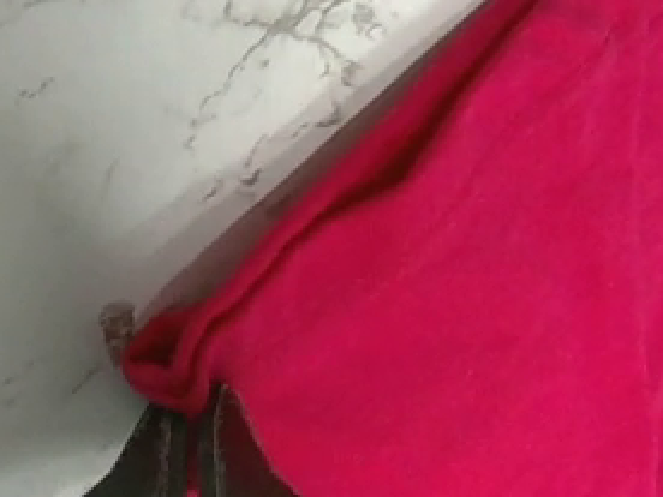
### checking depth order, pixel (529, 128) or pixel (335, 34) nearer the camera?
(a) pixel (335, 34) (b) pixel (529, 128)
(a) pixel (335, 34)

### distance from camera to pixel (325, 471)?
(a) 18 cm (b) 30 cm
(a) 18 cm

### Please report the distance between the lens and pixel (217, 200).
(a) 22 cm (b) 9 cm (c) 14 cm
(c) 14 cm

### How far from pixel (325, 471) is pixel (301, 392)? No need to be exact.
2 cm

